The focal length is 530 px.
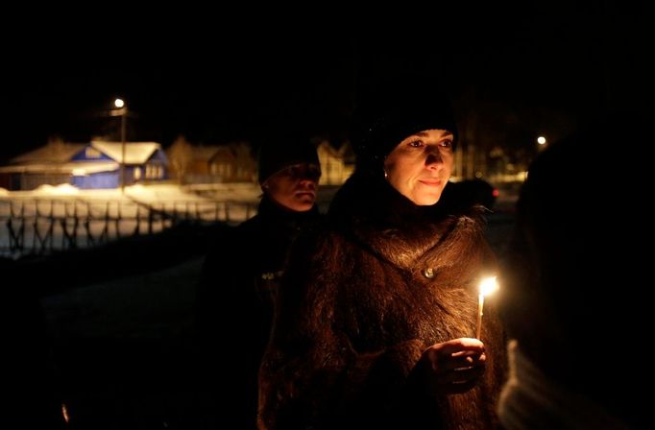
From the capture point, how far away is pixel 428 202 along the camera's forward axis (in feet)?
6.59

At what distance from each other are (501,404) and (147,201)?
38215 millimetres

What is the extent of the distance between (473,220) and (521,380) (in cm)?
116

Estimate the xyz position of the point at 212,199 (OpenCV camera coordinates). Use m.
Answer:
(-8.92, -1.23, 40.94)

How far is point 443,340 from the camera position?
185 centimetres

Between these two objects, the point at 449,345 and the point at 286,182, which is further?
the point at 286,182

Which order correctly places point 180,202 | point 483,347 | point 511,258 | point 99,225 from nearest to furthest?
point 511,258 → point 483,347 → point 99,225 → point 180,202

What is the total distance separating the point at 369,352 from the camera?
182cm

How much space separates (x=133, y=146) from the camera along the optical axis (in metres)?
57.0

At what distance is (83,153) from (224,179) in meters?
15.1

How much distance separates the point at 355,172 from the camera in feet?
7.06

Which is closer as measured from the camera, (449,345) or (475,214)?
(449,345)

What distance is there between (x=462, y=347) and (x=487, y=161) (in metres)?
67.4

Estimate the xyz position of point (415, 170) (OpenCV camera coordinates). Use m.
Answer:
(0.33, -0.17, 1.99)

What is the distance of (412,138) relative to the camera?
2.02 metres

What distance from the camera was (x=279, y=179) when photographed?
368 cm

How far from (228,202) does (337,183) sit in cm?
2500

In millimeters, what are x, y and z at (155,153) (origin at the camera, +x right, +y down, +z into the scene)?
(-19039, -6841, 58156)

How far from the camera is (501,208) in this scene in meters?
30.3

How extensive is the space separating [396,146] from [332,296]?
2.02 ft

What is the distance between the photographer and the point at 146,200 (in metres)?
37.8

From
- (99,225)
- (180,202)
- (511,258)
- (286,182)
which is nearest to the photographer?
(511,258)

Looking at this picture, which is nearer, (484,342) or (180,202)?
(484,342)
